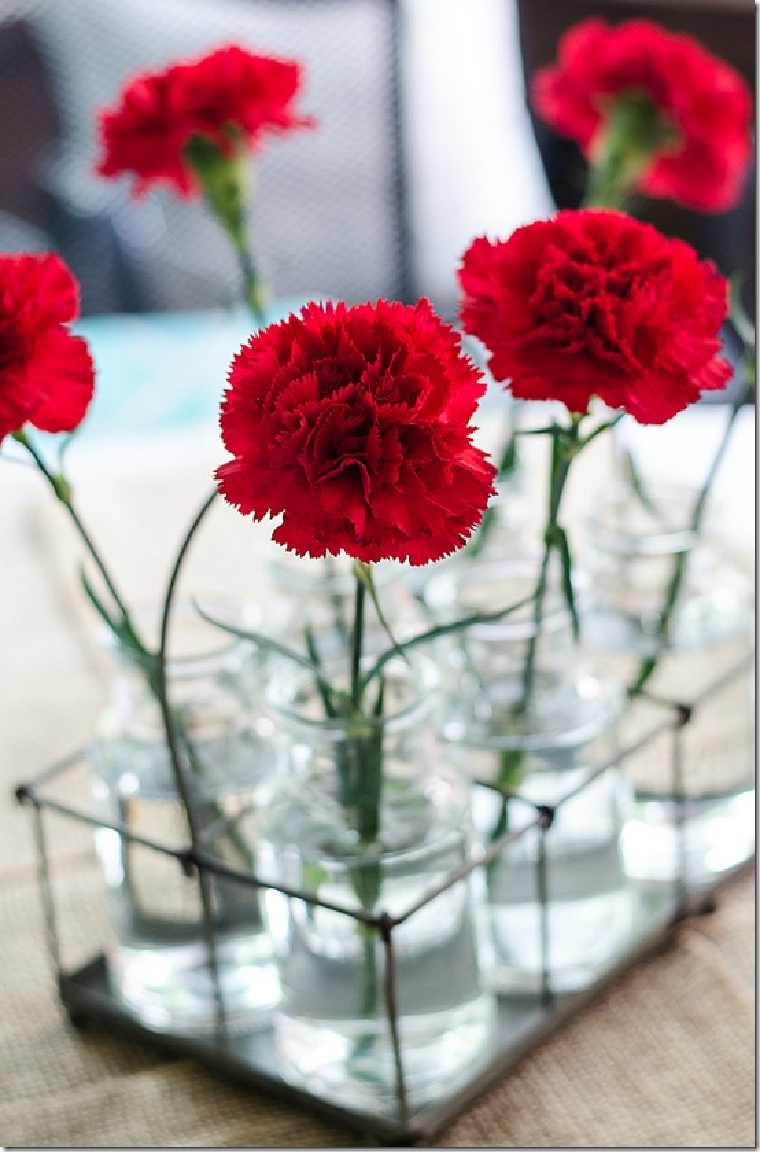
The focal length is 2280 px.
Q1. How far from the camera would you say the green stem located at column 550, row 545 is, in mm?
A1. Roughly 606 mm.

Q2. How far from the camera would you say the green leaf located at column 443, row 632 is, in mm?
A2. Roughly 584 mm.

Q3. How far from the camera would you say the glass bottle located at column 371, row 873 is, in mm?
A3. Roughly 624 mm.

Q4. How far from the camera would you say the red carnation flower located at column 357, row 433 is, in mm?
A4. Roughly 515 mm.

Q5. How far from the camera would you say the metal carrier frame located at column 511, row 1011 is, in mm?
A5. Roughly 669 mm.

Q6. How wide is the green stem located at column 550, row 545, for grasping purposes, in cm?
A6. Roughly 0.4 cm.

